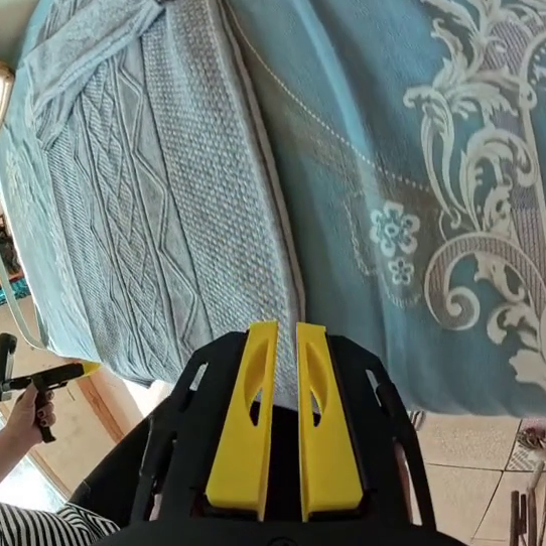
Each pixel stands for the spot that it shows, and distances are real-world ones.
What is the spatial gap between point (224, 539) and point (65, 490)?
4935 mm

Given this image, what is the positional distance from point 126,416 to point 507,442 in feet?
13.243

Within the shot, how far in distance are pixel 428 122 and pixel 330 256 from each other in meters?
0.146

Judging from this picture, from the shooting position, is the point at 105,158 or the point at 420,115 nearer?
the point at 420,115

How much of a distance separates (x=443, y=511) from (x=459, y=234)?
1.673m

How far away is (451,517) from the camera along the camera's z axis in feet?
3.088

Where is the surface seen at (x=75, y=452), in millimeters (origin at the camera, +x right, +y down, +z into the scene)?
(-2931, 2387, 2901)

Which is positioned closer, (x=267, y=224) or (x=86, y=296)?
(x=267, y=224)

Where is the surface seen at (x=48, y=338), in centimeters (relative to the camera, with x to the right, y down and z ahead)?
(-100.8, 23.8, 101.1)

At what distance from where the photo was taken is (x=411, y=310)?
0.227 meters

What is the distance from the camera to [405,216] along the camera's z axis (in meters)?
0.215

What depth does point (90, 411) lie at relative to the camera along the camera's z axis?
3.272 metres

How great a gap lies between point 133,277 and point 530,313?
1.742ft

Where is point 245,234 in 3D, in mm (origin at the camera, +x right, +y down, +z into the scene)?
(-29, -41, 296)

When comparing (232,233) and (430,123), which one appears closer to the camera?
(430,123)

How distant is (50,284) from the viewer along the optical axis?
2.605 feet

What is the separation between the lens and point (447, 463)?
35.70 inches

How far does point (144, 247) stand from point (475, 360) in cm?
44.5

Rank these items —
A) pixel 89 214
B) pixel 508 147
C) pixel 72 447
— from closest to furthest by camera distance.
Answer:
pixel 508 147
pixel 89 214
pixel 72 447

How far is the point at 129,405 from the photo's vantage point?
9.745 feet

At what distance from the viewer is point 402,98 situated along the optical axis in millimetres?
194

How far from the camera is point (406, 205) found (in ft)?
0.698

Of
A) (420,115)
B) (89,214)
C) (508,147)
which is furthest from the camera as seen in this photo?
(89,214)
